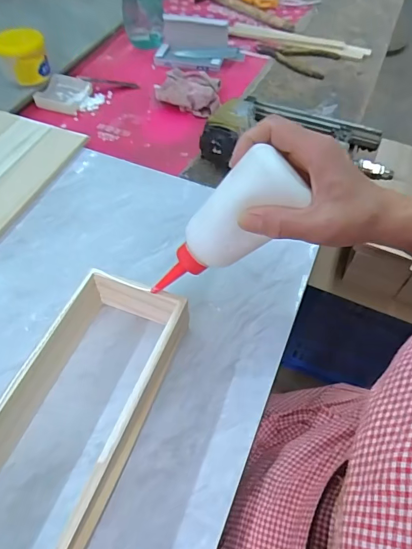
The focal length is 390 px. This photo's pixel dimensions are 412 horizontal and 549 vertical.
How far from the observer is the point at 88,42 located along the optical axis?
0.77 m

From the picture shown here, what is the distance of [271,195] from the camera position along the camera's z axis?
28.5cm

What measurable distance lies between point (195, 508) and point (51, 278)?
0.892 ft

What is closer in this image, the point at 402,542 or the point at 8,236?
the point at 402,542

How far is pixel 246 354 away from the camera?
15.29 inches

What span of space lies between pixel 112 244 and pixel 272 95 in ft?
1.37

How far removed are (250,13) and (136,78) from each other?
0.34m

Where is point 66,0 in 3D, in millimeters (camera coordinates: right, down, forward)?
(-296, -581, 834)

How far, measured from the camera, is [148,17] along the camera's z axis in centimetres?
78.9

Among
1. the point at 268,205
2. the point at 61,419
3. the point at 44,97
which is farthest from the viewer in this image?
the point at 44,97

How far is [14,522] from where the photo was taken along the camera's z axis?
1.005ft

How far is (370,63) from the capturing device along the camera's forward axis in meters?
0.74

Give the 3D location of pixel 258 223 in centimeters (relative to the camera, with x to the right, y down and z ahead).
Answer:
(3.9, -3.8, 28.9)

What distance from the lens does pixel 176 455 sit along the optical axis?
1.102 ft

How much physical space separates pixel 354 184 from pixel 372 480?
20.0 centimetres

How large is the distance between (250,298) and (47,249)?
9.51 inches

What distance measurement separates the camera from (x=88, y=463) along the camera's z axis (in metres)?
0.33

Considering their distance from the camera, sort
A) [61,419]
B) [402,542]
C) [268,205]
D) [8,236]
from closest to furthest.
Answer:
1. [402,542]
2. [268,205]
3. [61,419]
4. [8,236]

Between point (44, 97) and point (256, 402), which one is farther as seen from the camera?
point (44, 97)

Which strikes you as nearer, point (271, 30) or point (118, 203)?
point (118, 203)

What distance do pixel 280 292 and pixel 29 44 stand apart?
58.4cm

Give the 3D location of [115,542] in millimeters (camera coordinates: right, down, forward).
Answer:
(-69, 203, 298)

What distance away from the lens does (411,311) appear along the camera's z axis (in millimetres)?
730
